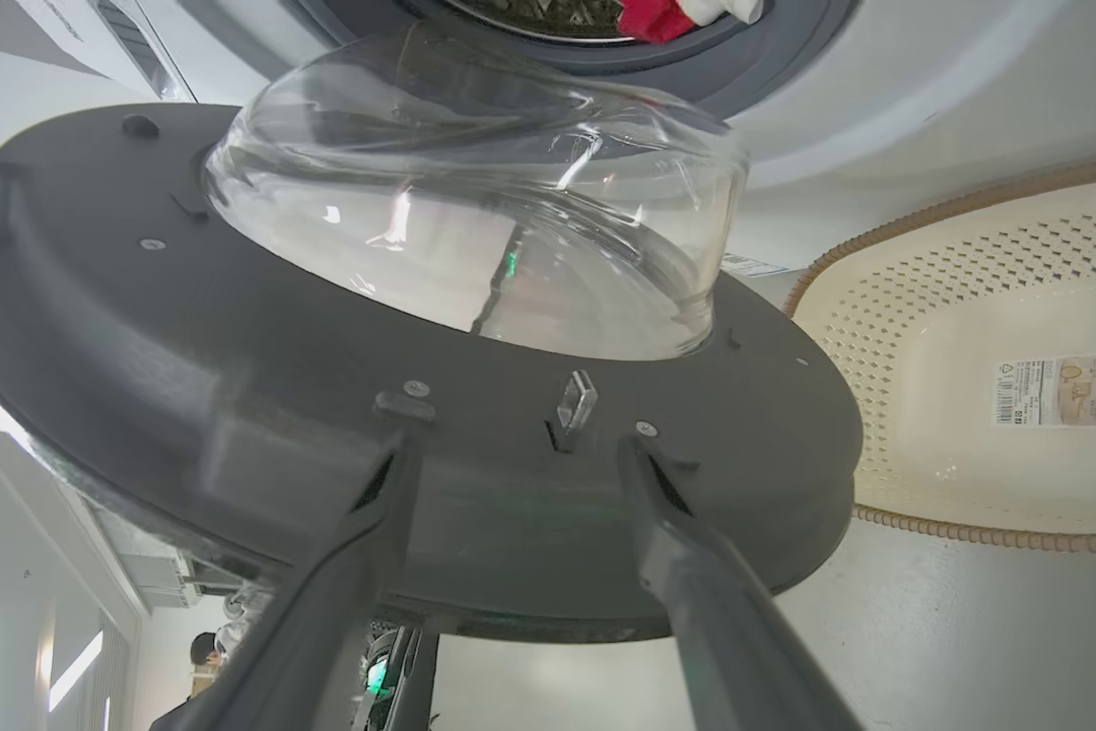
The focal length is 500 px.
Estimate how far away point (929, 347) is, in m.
0.458
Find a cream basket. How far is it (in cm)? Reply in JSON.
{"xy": [999, 282], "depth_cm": 39.4}
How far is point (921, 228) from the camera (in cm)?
37.7
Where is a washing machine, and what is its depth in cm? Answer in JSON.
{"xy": [899, 103], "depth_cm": 29.4}
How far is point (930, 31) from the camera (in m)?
0.238
